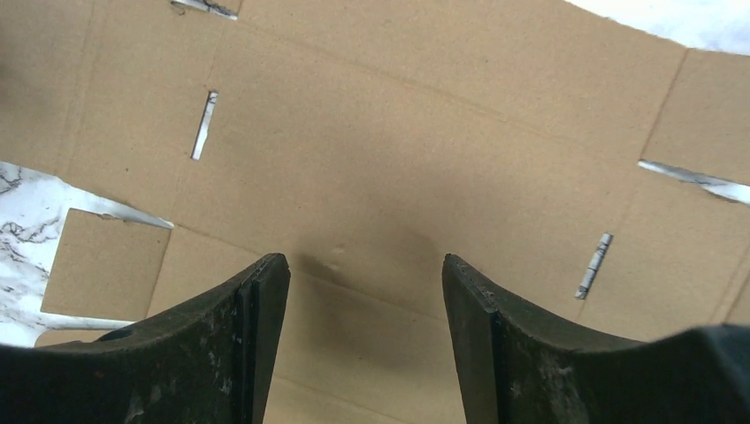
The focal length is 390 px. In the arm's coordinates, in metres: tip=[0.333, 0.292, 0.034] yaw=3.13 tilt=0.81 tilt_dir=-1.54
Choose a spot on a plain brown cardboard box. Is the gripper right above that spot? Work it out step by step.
Plain brown cardboard box: pixel (436, 127)
Spot straight below the gripper: (367, 254)
Gap right in the picture ≈ 0.029 m
Gap up in the picture ≈ 0.053 m
Picture right, in the arm's axes = (cos(yaw), sin(yaw)) = (cos(3.13), sin(3.13)) = (-1.000, 0.012)
Picture up, in the arm's axes = (-sin(yaw), cos(yaw)) = (-0.012, -1.000)
Move = gap right * picture right + gap up * picture up = 0.029 * (-1.000, 0.012) + 0.053 * (-0.012, -1.000) = (-0.030, -0.053) m
New position = tip + move = (0.333, 0.292) + (-0.030, -0.053) = (0.303, 0.239) m
Length of the move = sqrt((-0.030)^2 + (-0.053)^2) = 0.061 m
Lined up (within 0.02 m)? 0.061 >= 0.02, so no
